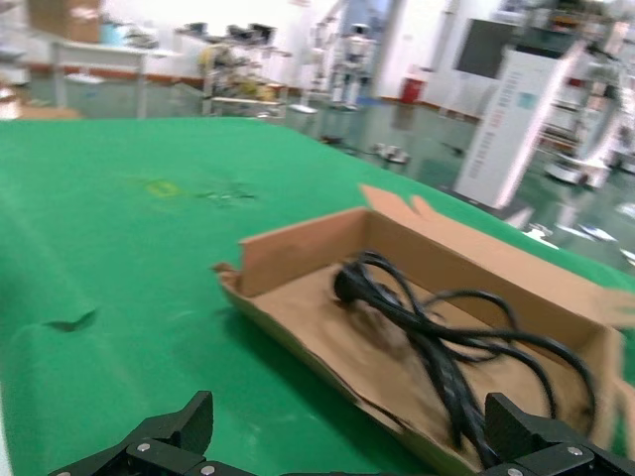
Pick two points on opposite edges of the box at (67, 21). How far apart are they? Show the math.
True size: about 54.2 cm
Edges: (30, 21), (100, 21)
Size in the image = 100 - 30 = 70 px
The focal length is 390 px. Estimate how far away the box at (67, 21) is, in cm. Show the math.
Distance = focal length * true size / size in the image = 390 * 54.2 / 70 = 302.0 cm
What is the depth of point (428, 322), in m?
0.272
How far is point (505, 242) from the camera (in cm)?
56.0
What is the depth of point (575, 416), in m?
0.250
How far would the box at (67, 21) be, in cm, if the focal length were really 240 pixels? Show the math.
Distance = focal length * true size / size in the image = 240 * 54.2 / 70 = 185.8 cm
